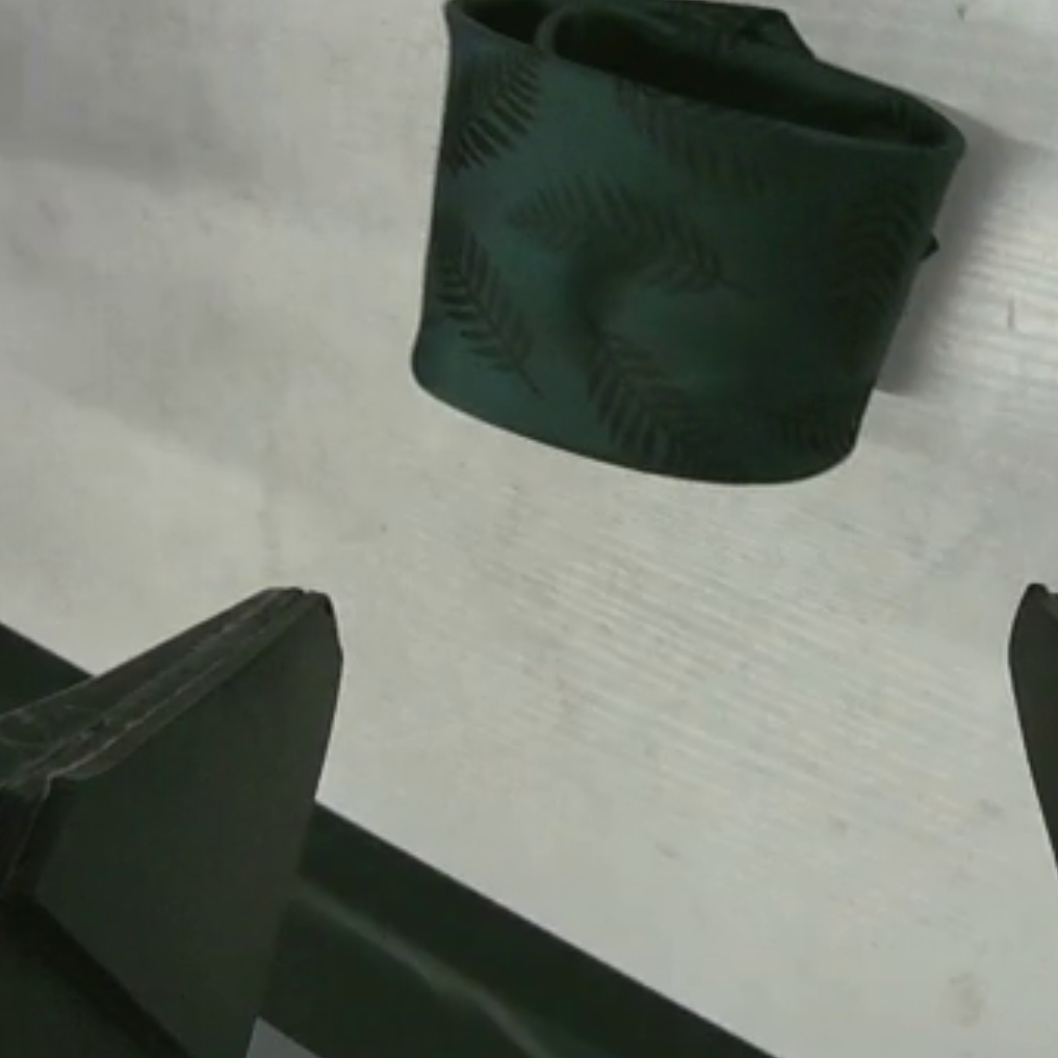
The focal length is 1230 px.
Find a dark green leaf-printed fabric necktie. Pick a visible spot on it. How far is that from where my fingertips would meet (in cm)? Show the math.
Where the fingertips would meet: pixel (649, 600), depth ≈ 14.9 cm
Dark green leaf-printed fabric necktie: pixel (685, 216), depth ≈ 20.4 cm
Ahead = object depth − fingertip depth = 20.4 − 14.9 = 5.5 cm
Right of the fingertips ≈ 0.5 cm
Down from the fingertips ≈ -5.6 cm
Distance = √(ahead² + right² + down²) = √(5.5² + 0.5² + (-5.6)²) = 7.9 cm
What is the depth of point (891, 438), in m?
0.264
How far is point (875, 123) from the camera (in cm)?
23.0
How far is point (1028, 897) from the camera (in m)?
0.290
